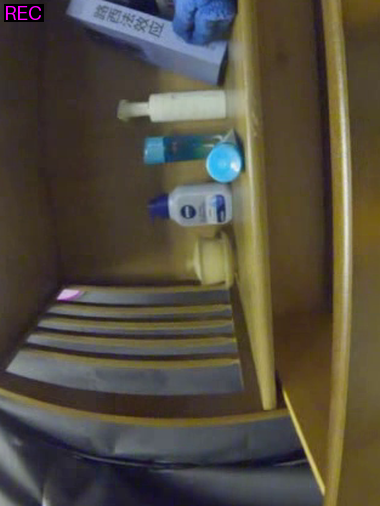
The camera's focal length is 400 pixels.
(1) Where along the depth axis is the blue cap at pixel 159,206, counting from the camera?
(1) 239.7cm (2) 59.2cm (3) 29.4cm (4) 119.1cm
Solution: 2
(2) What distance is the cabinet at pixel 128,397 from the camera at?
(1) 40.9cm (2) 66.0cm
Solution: 1
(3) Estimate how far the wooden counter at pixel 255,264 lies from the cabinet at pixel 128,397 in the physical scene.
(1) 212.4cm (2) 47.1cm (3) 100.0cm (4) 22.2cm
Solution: 4
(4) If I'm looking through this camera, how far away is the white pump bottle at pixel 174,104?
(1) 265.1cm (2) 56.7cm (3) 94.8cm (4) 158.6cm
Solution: 2
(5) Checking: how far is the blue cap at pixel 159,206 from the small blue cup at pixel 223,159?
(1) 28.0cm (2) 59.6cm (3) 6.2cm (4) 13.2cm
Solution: 1
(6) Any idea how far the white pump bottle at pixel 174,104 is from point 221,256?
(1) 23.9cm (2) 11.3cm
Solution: 1
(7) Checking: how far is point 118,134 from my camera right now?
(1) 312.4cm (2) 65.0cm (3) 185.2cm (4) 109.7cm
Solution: 2
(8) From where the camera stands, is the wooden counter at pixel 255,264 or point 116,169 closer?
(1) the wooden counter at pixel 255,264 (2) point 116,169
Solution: 1
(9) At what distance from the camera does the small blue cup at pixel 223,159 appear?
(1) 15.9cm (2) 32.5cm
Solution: 2
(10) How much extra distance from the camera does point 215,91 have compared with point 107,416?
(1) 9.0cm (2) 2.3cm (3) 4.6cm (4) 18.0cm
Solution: 4
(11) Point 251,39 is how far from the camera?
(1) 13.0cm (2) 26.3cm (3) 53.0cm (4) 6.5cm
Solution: 2
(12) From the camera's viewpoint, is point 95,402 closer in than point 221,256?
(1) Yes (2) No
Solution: 1
